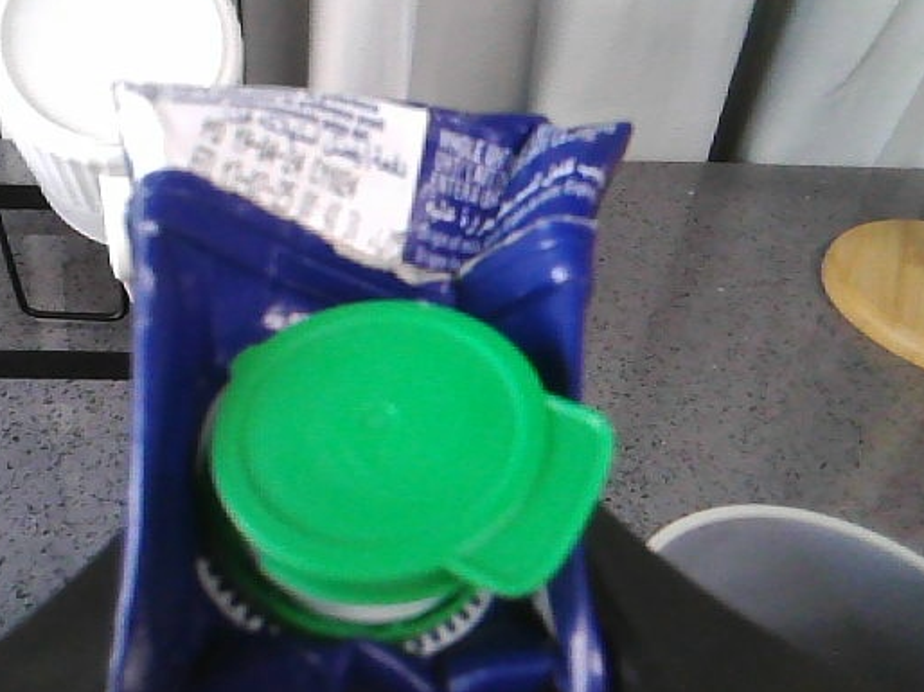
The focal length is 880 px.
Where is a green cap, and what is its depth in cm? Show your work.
Location: (396, 461)
Edge pixels: (211, 452), (610, 452)
Size in pixels = 610 - 211 = 399 px
Physical size ~ 3.4 cm
Distance = focal length * physical size / size in pixels = 880 * 3.4 / 399 = 7.5 cm
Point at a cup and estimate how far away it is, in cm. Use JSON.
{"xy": [844, 594], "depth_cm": 21.8}
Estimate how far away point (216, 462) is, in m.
0.074
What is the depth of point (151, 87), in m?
0.087
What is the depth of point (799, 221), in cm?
48.9
